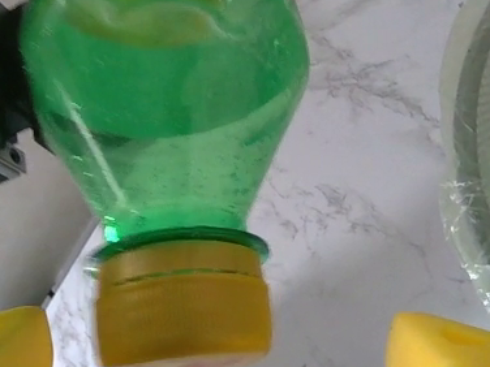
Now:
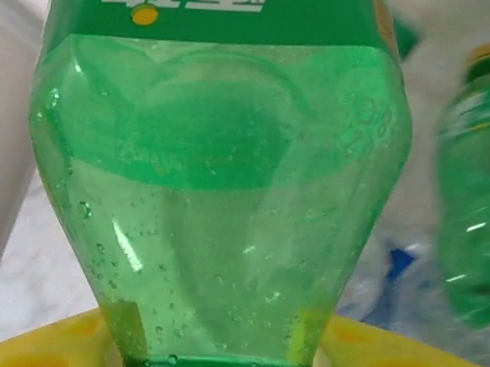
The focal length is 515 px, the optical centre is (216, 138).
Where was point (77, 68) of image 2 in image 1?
moved
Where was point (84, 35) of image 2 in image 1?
moved
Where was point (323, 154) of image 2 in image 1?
moved
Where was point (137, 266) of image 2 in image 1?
moved
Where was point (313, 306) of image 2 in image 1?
moved
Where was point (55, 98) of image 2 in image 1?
moved
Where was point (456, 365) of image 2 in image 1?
on the gripper
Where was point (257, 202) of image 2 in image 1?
moved
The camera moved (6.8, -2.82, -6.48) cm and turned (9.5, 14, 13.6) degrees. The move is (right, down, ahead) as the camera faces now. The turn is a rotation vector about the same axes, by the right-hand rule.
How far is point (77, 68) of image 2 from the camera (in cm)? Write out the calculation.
Same point in image 1: it moved, so can't triangulate
Depth ≈ 6.7 cm
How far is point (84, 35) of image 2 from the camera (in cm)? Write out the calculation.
Same point in image 1: it moved, so can't triangulate
Depth ≈ 6.8 cm
